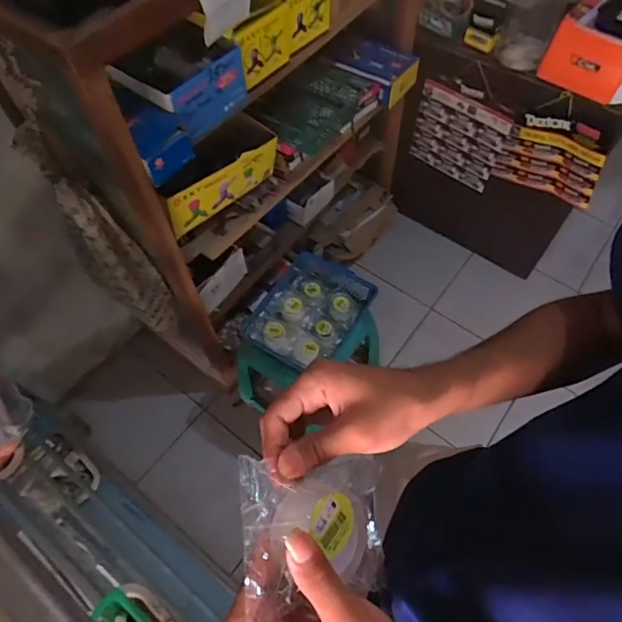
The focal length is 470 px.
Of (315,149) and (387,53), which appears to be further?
(387,53)

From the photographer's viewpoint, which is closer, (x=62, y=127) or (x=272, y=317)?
(x=62, y=127)

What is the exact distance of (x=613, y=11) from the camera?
1163 millimetres

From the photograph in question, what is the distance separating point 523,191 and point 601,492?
1670mm

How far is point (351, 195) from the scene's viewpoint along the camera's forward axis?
191.1 centimetres

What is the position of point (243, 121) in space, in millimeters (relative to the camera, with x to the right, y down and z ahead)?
(-163, -460, 1134)

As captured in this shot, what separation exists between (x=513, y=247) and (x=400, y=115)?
770 mm

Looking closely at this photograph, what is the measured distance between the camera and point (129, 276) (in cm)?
112.6

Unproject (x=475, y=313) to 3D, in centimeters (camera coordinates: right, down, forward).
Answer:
(67.8, 0.9, 193.6)

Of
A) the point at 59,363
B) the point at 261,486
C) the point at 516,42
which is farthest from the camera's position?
the point at 59,363

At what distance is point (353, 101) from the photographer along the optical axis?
1285 mm

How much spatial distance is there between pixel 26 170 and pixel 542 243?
1.862 m

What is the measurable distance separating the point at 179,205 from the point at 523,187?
1274mm

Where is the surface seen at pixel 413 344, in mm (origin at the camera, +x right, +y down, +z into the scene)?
(446, 145, 2045)

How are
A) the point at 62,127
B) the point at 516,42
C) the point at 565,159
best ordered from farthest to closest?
the point at 565,159 → the point at 516,42 → the point at 62,127

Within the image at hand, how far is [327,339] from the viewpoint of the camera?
1193mm

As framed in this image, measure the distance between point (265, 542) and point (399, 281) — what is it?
5.738 feet

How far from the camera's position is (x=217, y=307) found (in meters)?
1.379

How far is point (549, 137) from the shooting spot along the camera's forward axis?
144.0cm

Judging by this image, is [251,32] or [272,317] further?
[272,317]

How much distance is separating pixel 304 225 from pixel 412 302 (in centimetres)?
63.5

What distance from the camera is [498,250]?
2039 mm

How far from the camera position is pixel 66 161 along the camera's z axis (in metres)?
0.907
